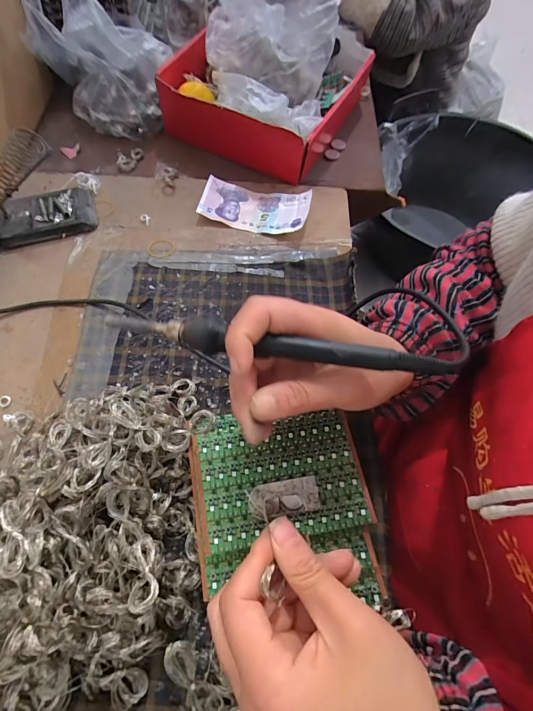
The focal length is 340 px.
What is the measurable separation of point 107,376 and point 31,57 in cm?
44.8

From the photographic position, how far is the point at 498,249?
1.005 feet

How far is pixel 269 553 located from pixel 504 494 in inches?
5.33

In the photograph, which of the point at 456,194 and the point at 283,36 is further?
the point at 456,194

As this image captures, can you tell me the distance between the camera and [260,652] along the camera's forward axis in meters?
0.149

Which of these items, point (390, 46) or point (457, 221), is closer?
point (390, 46)

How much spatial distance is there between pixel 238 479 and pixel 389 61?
778 millimetres

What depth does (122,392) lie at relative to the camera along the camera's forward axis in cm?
31.3

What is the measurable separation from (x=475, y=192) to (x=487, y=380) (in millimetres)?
693

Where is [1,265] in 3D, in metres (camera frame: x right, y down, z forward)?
(-0.303, -0.102, 0.367)

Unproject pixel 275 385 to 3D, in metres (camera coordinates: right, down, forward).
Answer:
(0.004, 0.017, 0.200)

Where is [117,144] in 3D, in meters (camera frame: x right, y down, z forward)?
(-0.208, -0.292, 0.461)

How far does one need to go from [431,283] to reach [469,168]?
24.76 inches

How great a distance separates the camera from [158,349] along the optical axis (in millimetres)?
337

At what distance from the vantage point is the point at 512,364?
240 mm

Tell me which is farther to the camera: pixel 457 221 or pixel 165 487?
pixel 457 221

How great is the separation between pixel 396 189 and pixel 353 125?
329mm

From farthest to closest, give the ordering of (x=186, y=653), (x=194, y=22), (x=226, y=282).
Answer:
(x=194, y=22), (x=226, y=282), (x=186, y=653)

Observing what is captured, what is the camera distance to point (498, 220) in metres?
0.313

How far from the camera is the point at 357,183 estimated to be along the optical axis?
1.504 ft

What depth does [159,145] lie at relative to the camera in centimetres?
47.7

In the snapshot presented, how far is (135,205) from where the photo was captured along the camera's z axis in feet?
1.370

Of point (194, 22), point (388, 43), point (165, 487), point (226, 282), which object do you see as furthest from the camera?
point (388, 43)
